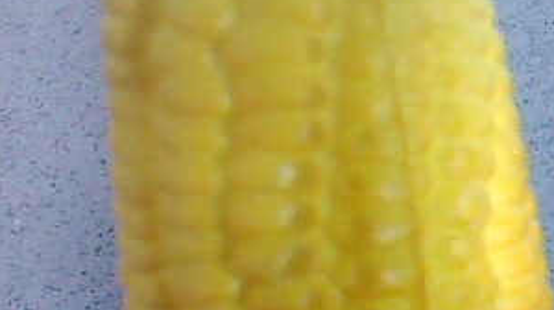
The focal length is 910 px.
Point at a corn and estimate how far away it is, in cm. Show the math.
Location: (340, 301)
Edge pixels: (126, 303), (540, 238)
Span in the image = √((540 - 126)² + (303 - 238)²) = 419 px
True span ≈ 4.4 cm
Depth = focal length × true span / span in the image = 910 × 4.4 / 419 = 9.6 cm
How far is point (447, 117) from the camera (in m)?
0.09
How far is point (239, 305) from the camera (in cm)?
8.8
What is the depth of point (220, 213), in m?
0.09
